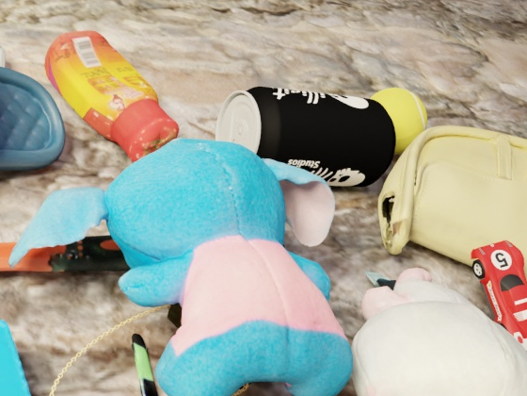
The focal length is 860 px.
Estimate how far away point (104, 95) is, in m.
0.699
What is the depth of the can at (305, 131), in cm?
75.7
